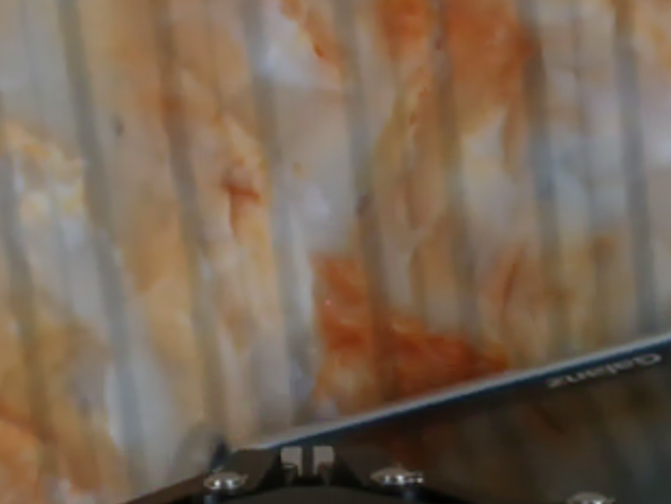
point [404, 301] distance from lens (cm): 43.7
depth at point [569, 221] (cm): 43.3
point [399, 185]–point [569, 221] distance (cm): 7.7
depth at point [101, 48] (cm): 41.8
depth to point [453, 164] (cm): 42.8
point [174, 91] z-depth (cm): 42.1
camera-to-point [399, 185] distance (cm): 42.9
